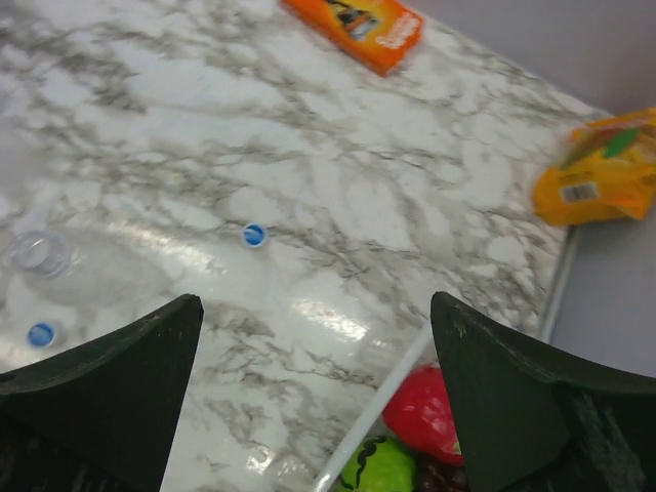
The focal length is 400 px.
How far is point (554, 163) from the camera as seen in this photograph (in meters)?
0.565

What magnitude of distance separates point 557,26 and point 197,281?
55.6 centimetres

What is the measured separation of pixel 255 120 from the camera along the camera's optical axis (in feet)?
1.667

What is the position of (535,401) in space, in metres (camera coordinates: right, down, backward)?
(0.037, 0.028, -0.073)

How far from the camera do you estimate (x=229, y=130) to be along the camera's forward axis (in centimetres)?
49.9

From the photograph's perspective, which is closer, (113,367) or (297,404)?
(113,367)

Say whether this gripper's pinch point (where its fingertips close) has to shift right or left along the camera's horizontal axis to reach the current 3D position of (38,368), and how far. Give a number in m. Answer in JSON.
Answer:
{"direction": "left", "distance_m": 0.055}

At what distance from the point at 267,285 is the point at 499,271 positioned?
296 millimetres

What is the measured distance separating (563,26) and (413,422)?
52.1 centimetres

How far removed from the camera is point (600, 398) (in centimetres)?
5.5

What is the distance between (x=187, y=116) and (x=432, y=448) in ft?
1.510

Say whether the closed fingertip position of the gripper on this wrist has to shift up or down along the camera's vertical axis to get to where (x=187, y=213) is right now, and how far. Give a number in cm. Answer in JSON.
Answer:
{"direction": "up", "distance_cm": 6.0}

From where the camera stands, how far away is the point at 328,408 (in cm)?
45.1

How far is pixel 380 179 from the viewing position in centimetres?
51.8

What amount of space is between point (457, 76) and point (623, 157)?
0.239 meters

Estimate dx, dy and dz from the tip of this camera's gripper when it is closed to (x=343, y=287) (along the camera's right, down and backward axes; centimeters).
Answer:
(2.2, 2.7, -33.2)

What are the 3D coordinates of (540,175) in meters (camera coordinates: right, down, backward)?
(0.292, -0.101, -0.556)

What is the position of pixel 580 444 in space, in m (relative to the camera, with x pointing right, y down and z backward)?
(0.038, 0.030, -0.061)

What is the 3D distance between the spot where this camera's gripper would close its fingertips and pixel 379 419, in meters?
0.313

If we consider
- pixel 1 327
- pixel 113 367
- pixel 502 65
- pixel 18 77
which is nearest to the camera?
pixel 113 367

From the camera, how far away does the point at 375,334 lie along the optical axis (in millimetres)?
476

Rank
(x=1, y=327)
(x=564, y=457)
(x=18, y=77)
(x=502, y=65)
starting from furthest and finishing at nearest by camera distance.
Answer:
(x=502, y=65), (x=18, y=77), (x=1, y=327), (x=564, y=457)

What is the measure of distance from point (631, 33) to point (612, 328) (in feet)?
1.178

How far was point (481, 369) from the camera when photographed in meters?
0.099

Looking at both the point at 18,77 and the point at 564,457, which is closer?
the point at 564,457

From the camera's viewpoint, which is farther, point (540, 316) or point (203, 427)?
point (540, 316)

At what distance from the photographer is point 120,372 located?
9.2 centimetres
